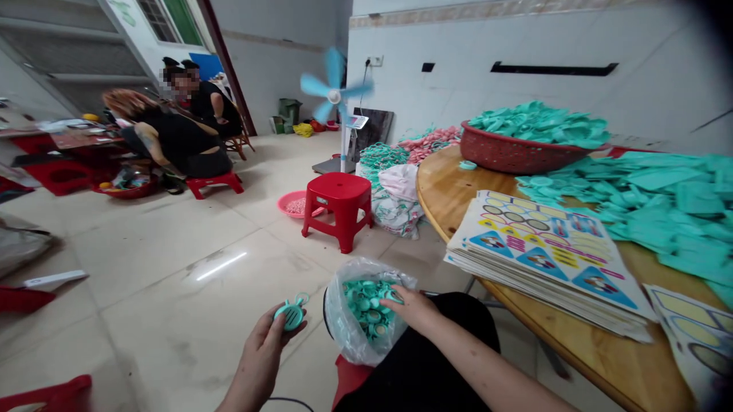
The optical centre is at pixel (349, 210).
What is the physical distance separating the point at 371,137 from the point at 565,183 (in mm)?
1713

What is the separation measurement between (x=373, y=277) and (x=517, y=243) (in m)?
0.508

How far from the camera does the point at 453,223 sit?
0.361 meters

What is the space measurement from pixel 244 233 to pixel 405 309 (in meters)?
1.231

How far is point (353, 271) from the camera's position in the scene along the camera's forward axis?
2.142 feet

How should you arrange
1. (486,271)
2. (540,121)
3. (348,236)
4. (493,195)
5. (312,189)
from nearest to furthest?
(486,271)
(493,195)
(540,121)
(312,189)
(348,236)

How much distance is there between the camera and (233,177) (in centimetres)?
156.7

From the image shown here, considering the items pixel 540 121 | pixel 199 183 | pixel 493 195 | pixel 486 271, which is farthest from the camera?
pixel 199 183

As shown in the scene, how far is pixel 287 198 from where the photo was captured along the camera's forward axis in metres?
1.515

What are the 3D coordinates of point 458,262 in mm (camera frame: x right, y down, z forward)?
(168, 106, 277)

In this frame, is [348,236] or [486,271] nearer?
[486,271]

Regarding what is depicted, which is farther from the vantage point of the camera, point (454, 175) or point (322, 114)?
point (322, 114)

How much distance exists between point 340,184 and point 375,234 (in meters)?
0.587

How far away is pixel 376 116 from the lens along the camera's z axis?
174.8 centimetres

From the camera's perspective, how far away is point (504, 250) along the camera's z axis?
0.886 ft

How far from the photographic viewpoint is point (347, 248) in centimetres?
108.2

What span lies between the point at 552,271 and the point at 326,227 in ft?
2.752

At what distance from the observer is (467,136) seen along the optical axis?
592 mm

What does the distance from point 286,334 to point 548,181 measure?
2.565ft

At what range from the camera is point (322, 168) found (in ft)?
6.602

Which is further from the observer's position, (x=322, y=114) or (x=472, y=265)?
(x=322, y=114)

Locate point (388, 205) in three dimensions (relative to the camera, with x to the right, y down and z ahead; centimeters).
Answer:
(25.9, -4.8, 121.2)

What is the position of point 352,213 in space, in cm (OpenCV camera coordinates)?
(1.5, 2.0, 92.4)
